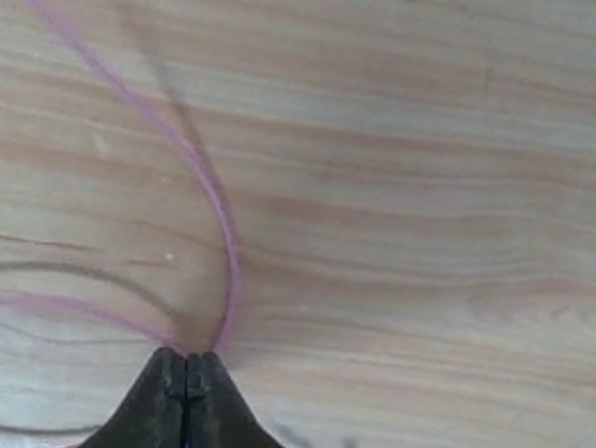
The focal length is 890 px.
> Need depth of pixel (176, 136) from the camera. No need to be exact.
139 mm
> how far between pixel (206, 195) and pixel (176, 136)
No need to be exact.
11 mm
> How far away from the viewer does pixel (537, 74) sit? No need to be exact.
143 mm
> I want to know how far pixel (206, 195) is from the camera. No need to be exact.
143 mm
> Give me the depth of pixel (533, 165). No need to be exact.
148 mm
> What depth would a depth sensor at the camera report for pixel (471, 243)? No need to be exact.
151 mm
